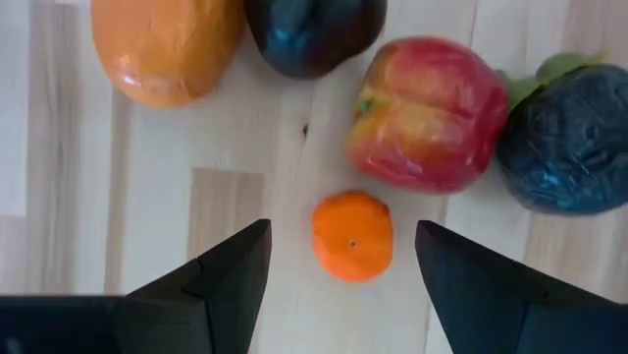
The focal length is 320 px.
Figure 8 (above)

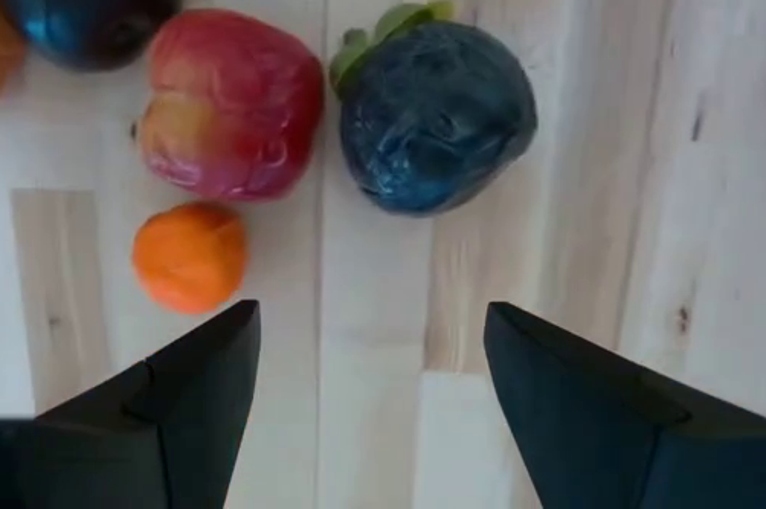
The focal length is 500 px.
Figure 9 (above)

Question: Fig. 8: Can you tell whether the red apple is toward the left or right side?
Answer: right

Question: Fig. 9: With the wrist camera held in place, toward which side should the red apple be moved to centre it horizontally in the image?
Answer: right

